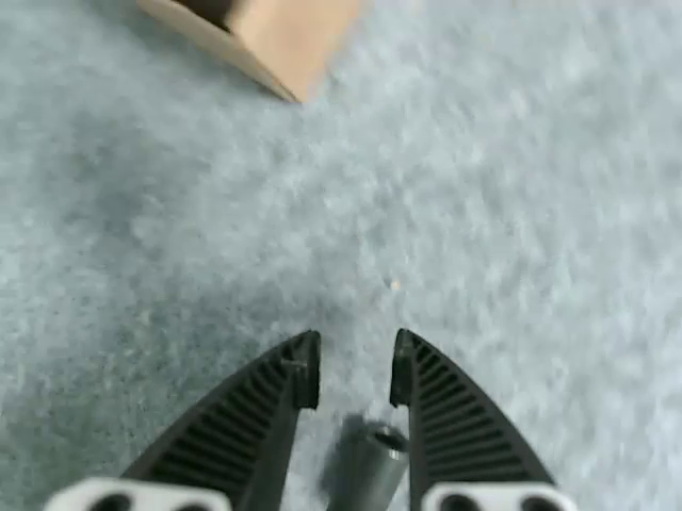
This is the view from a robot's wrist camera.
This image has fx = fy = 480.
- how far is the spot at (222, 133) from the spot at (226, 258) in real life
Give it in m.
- About 0.04 m, straight-line.
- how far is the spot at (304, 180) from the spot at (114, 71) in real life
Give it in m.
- About 0.08 m, straight-line.
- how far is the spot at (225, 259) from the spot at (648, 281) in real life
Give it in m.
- About 0.14 m, straight-line.
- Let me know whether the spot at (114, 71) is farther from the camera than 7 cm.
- yes
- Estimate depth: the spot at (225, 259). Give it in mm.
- Roughly 170 mm from the viewpoint.
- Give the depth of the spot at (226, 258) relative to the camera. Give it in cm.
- Depth: 17 cm.
